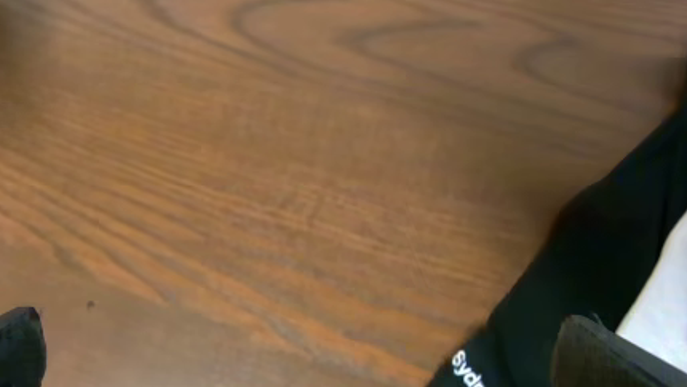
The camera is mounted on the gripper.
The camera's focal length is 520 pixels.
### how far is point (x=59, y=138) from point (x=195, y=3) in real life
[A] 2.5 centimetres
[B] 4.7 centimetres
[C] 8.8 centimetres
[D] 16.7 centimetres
D

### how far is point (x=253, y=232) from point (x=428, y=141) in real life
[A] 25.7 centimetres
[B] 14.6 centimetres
B

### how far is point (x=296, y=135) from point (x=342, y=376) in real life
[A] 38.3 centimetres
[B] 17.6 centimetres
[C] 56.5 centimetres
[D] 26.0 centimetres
B

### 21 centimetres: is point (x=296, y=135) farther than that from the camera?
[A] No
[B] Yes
B

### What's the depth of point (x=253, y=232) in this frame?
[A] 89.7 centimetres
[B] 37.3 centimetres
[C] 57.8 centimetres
B

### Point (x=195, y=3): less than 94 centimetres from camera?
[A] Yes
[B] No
A

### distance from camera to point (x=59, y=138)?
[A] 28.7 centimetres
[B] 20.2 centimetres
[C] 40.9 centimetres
C

